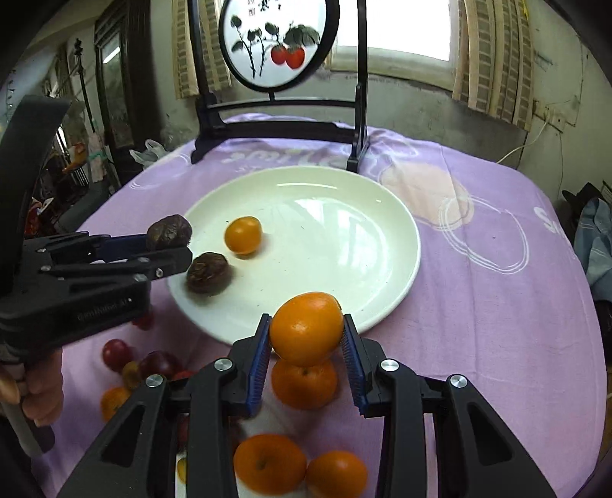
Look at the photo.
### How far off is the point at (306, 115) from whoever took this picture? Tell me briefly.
Around 93.9 cm.

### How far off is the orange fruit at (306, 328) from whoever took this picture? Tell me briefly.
Around 9.9 cm.

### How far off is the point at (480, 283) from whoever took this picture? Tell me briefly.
Around 20.0 cm.

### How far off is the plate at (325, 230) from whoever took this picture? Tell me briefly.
Around 25.7 cm.

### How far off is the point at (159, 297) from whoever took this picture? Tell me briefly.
Around 21.2 cm.

